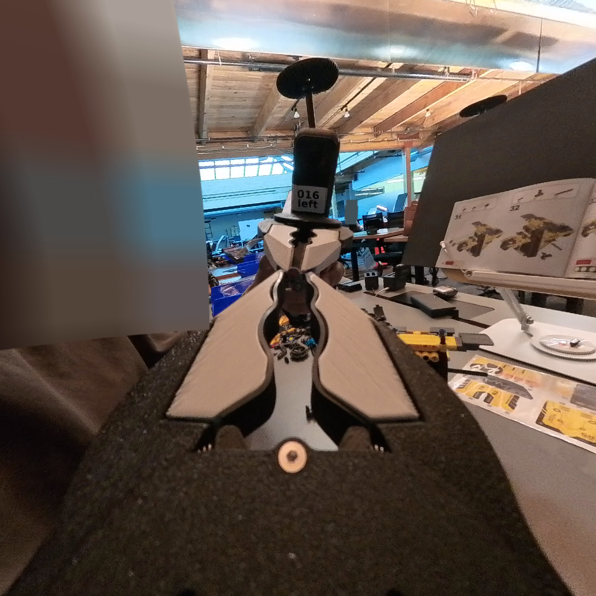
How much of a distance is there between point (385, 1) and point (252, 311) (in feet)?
11.822

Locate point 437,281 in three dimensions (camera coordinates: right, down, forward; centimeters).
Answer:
(116.9, -13.9, 210.0)

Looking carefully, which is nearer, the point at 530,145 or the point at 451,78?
the point at 530,145

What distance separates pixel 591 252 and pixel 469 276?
5.46 inches

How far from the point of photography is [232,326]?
93 millimetres

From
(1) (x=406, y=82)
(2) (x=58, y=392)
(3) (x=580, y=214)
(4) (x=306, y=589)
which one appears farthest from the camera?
(1) (x=406, y=82)

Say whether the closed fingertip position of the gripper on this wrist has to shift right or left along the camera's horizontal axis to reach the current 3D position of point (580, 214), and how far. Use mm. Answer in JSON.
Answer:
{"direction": "right", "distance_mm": 360}

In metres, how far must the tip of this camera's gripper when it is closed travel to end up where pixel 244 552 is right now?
0.126

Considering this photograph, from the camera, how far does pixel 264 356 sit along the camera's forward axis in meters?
0.080

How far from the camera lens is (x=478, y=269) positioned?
0.412 metres

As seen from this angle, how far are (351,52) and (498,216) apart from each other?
10.041ft

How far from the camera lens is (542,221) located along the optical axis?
0.344 m

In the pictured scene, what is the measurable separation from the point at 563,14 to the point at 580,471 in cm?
469.4

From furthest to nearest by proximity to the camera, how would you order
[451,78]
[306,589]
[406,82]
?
[406,82]
[451,78]
[306,589]

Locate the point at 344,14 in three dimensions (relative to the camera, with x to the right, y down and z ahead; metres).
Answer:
(0.414, -2.513, 2.216)

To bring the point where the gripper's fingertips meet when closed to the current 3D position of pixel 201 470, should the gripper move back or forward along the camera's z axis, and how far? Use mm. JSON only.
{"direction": "back", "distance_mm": 103}

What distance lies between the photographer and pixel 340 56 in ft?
8.016

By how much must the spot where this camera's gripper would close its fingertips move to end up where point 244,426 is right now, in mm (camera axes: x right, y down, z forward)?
(-15, 50, -84)

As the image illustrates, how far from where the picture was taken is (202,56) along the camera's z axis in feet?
10.226

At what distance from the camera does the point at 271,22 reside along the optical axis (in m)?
2.056

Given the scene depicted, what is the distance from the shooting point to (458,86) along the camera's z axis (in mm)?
4729

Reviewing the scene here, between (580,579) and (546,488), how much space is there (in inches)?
2.62

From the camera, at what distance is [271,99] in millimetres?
4604

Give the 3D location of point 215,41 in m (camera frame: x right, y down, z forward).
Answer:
(-0.690, -2.137, 2.086)

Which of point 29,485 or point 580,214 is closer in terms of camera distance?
point 29,485

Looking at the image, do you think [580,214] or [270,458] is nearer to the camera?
[270,458]

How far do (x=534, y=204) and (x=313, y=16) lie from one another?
9.532 feet
